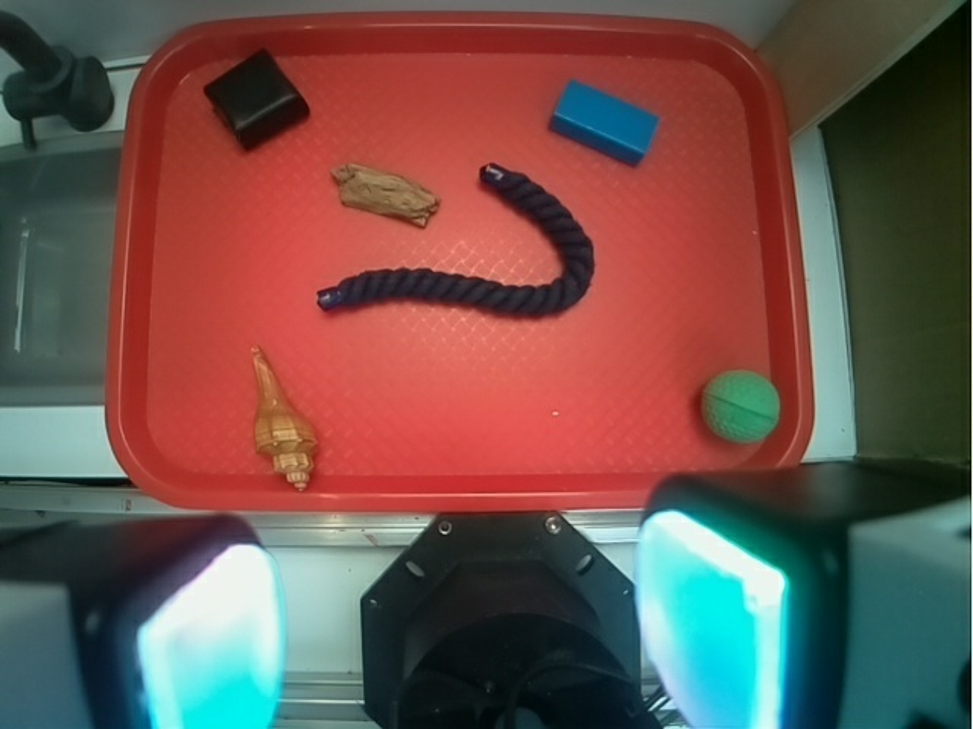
(1) At which pixel can you see the seashell, and how far away, in centimeters?
Solution: <282, 426>, 27.7 centimetres
(2) At which pixel can you see the red tray, and how far away, in centimeters?
Solution: <441, 435>, 29.6 centimetres
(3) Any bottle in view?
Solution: No
(4) I'm curious how wide the blue block is.
Solution: 3.5 centimetres
